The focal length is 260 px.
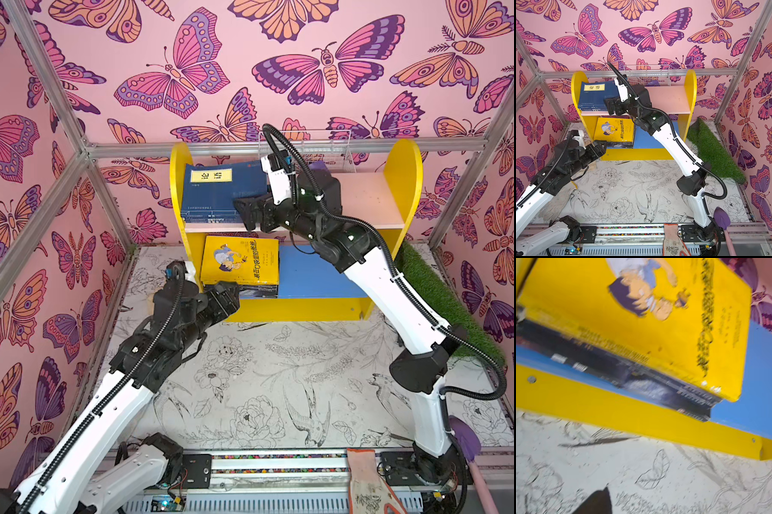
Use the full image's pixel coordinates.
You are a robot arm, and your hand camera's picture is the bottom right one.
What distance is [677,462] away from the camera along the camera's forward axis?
0.45 meters

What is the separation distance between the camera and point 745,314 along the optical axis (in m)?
0.29

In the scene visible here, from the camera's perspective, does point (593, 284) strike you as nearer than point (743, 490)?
Yes

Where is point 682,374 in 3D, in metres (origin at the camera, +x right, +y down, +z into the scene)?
(0.036, -0.011, 0.238)

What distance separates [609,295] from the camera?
213mm

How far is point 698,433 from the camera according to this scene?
476 mm

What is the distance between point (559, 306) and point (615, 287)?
0.05 meters

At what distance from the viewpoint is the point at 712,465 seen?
0.48m

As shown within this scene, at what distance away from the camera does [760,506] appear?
1.650 feet

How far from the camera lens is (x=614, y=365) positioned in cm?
24.5

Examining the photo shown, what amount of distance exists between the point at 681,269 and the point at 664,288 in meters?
0.03

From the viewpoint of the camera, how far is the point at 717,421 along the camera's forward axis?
332 mm

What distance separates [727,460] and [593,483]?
0.26 m

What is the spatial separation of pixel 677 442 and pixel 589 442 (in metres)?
0.14

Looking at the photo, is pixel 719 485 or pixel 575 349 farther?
pixel 719 485

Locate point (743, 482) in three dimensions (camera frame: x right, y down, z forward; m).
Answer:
(0.200, 0.182, 0.503)

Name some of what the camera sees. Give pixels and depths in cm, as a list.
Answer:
- yellow book (572, 275): 20.1 cm

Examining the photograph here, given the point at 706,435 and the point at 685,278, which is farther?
the point at 706,435
